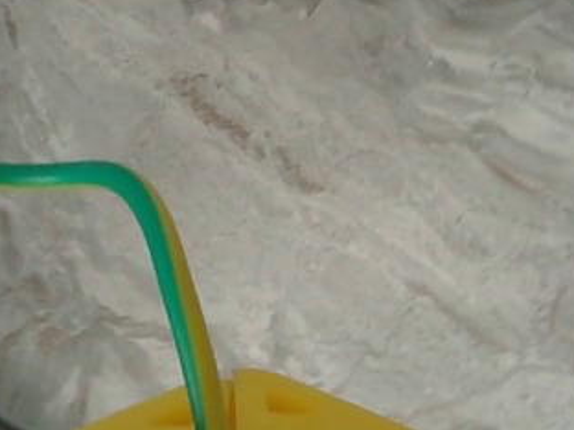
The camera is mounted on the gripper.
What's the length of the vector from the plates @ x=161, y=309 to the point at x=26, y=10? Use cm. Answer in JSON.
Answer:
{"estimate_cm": null}
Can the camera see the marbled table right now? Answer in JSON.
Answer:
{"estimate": true}
